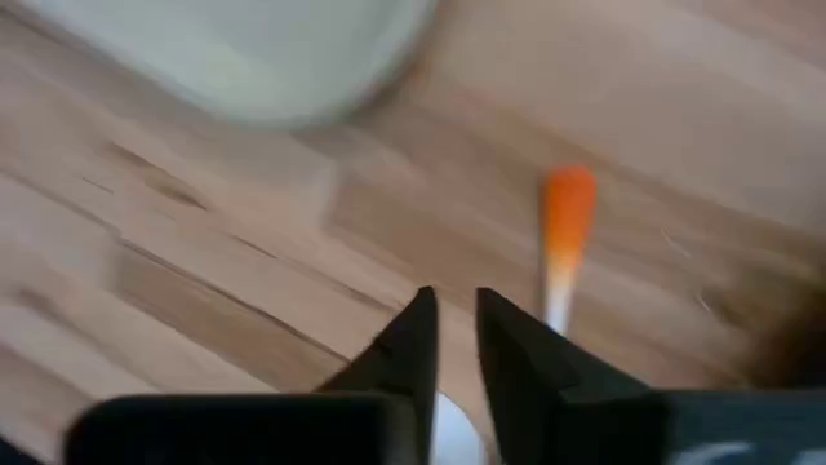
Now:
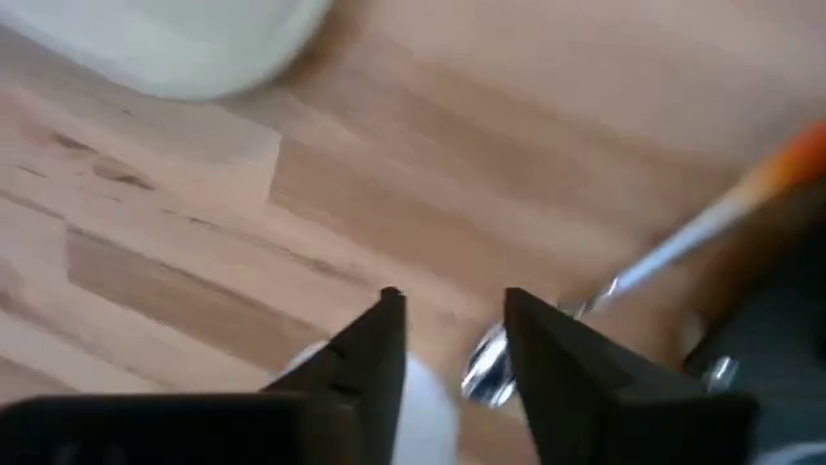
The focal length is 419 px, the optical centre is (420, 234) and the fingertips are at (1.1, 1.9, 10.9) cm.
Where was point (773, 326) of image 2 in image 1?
out of view
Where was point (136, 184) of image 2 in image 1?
[192, 203]
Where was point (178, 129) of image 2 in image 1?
[242, 154]
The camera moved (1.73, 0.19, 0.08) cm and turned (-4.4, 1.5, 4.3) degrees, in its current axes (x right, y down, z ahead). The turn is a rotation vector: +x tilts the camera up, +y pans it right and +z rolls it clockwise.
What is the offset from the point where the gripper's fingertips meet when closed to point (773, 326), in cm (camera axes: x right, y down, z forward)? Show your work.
In image 1: out of view, so can't triangulate
Depth ≈ 14.9 cm
Right of the camera = (x - centre x) × depth / focal length = (773 - 420) × 14.9 / 419 = 12.6 cm
Down from the camera = (y - centre y) × depth / focal length = (326 - 234) × 14.9 / 419 = 3.3 cm
From the fingertips = (right, down, depth) - fingertips = (12.6, 3.3, 14.9) - (1.1, 1.9, 10.9) = (11.5, 1.4, 4.0) cm
Between the fingers? no
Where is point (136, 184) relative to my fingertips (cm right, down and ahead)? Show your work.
In image 1: (192, 203)
Lens distortion: small
With the camera's turn undone = (192, 203) rotated by (4.4, -1.5, -4.3) degrees = (173, 188)
Disparity in x = 173 - 136 = 37 px
Pixels from centre = 173 - 420 = -247 px
Depth = (focal length × move right - pixels from centre × move ahead) / disparity = (419 × 1.73 - (-247) × 0.08) / 37 = (724.87 - (-19.76)) / 37 = 744.63 / 37 = 20.1 cm
Right of the camera ≈ -13.8 cm
Down from the camera ≈ -2.4 cm
From the fingertips = (right, down, depth) - fingertips = (-13.8, -2.4, 20.1) - (1.1, 1.9, 10.9) = (-14.9, -4.3, 9.2) cm
Between the fingers? no
